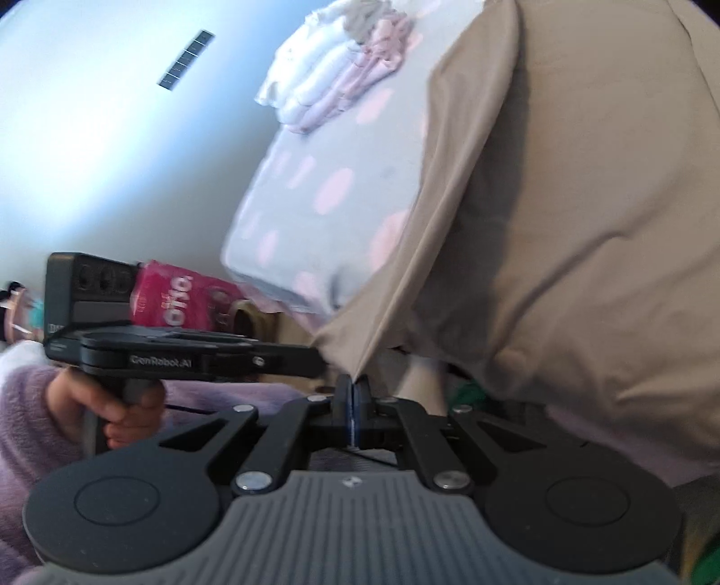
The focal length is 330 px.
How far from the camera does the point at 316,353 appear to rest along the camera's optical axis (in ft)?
0.670

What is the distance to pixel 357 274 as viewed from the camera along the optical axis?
0.323 metres

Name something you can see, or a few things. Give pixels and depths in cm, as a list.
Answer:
- red package (180,302): 126.3 cm

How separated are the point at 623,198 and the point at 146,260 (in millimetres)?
1874

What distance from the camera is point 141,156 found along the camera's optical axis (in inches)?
53.70

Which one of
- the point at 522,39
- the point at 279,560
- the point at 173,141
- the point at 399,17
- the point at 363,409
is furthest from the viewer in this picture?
the point at 173,141

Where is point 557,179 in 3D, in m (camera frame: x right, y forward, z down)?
(0.131, 0.180, -0.080)

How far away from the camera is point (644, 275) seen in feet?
0.403

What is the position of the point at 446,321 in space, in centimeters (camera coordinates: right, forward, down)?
(6.2, 22.7, 1.4)

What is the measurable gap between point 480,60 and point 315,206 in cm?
29.7

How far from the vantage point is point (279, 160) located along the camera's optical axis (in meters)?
0.734

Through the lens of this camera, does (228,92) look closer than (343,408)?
No

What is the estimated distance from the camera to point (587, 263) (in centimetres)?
15.1

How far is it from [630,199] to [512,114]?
13.5 cm

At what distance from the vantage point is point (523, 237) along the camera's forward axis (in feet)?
0.623

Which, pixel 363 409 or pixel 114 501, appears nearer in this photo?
pixel 114 501

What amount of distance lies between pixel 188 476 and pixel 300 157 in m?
0.643

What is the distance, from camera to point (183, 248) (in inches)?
62.57
